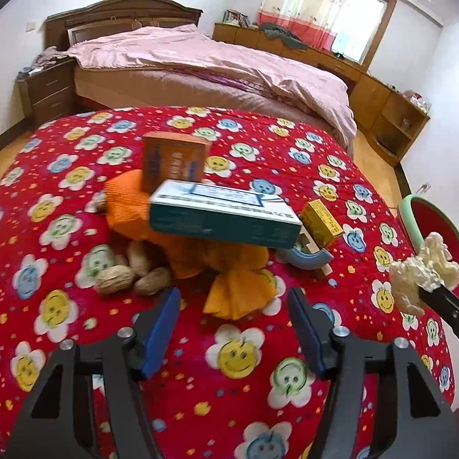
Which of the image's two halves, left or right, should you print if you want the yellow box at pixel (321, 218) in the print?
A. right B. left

A

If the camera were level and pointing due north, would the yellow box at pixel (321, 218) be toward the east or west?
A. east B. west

A

